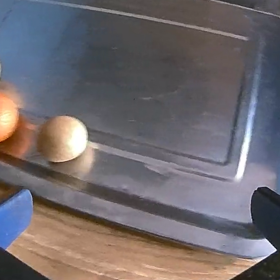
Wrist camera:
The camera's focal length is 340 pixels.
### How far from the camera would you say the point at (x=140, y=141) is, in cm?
approx. 21.1 centimeters

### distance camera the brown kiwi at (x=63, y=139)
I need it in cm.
approx. 19.3 centimeters

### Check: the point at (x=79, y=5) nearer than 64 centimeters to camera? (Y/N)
Y

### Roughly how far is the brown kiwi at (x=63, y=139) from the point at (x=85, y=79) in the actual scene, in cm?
approx. 5.8 centimeters

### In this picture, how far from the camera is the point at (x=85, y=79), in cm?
approx. 23.3 centimeters

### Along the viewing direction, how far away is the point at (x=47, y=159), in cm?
approx. 20.1 centimeters

